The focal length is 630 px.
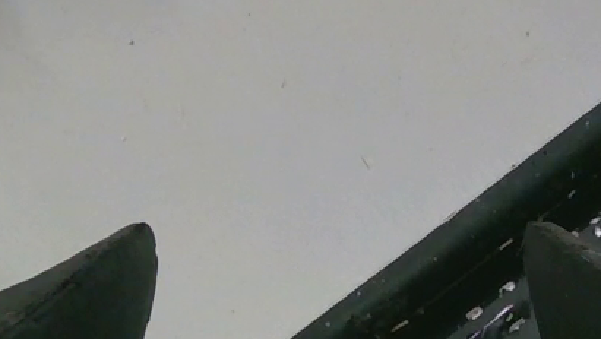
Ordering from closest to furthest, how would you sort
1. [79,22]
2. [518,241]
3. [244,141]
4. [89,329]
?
[89,329]
[79,22]
[244,141]
[518,241]

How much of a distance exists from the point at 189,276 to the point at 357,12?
4.42 inches

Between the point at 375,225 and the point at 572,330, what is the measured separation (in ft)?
0.424

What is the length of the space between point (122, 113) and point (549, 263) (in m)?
0.144

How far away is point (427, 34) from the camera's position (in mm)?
229

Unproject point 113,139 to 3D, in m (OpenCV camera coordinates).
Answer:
(-0.062, -0.010, 0.213)

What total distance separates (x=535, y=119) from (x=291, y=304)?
0.399 ft

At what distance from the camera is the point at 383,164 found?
0.237 metres

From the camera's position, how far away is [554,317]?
0.410 feet

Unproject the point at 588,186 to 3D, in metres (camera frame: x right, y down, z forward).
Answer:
(0.127, 0.007, 0.268)

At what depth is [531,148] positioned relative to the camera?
24.9 cm

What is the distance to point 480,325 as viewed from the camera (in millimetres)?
261

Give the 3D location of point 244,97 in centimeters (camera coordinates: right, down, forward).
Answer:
(-1.9, -2.5, 22.0)

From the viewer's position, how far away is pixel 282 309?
0.791ft

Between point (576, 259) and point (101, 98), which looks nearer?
point (576, 259)

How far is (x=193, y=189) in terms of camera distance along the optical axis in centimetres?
22.3

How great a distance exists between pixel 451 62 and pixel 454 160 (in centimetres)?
3.8

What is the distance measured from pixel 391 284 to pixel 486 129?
7.3 centimetres

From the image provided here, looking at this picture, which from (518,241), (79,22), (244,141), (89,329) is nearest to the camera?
(89,329)

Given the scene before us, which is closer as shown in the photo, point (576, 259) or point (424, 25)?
point (576, 259)

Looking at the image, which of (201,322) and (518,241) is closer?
(201,322)

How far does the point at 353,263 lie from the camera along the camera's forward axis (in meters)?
0.244

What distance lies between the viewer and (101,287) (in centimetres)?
11.9
